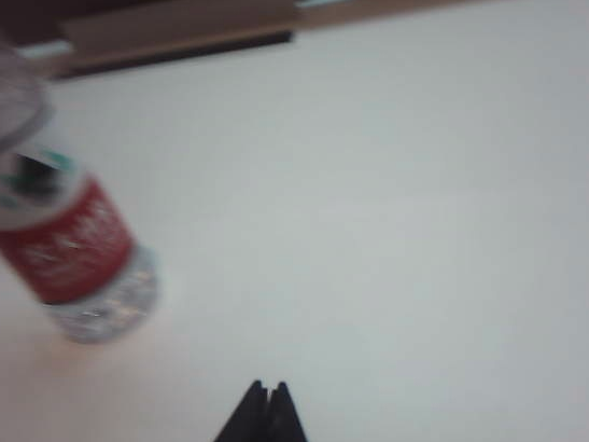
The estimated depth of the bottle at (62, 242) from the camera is 25.2 cm.
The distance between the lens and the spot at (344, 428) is 21.6 cm.
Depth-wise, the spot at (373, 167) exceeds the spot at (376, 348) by 12.2 cm.
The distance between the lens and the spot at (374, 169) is 36.2 cm.
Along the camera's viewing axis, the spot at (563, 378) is 20.7 cm out.
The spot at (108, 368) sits 27.7 cm from the camera.
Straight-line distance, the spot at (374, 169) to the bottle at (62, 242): 21.2 cm.
